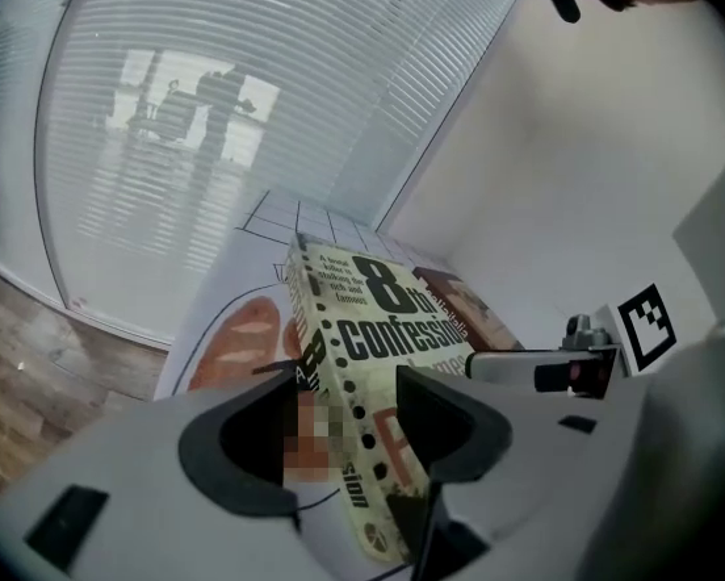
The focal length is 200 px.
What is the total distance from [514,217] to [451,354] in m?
0.545

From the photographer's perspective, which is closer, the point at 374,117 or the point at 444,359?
the point at 444,359

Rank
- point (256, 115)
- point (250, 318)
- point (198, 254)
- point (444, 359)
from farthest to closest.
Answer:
point (198, 254)
point (256, 115)
point (444, 359)
point (250, 318)

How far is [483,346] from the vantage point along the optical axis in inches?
9.52

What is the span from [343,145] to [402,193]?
0.186 meters

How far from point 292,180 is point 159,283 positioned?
19.21 inches

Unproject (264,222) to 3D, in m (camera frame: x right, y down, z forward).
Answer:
(-0.135, -0.093, 0.245)

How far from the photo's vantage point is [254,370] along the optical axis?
0.352 ft

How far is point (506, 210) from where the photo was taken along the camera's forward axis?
502 millimetres

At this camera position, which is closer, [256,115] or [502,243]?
[256,115]

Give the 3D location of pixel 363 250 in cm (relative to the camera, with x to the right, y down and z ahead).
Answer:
(0.2, -7.2, 34.9)

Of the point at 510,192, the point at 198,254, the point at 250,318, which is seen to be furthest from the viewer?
the point at 510,192

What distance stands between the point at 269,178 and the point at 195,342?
393mm

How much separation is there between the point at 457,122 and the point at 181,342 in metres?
0.623

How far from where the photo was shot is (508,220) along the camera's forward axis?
0.494 m

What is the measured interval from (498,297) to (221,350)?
0.602 metres

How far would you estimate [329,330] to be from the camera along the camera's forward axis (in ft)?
0.383

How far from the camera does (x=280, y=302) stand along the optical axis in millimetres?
160

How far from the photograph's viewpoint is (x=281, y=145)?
0.326m

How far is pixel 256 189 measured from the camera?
36.5 cm

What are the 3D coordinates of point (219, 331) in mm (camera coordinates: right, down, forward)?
(-93, 29, 111)

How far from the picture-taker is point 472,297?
0.365 m

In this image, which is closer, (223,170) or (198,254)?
(223,170)
